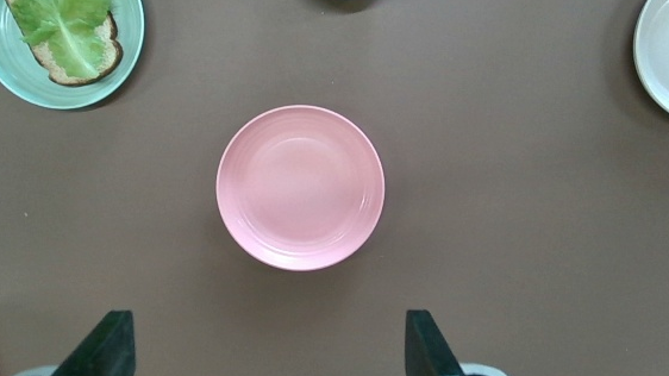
How much farther forward along the gripper's pointing direction is the pink plate at (300, 176) than the fingertips? [millimeters] Close to 402 millimeters.
Where does the pink plate at (300, 176) sit, left or right, with respect to the gripper? The answer is right.
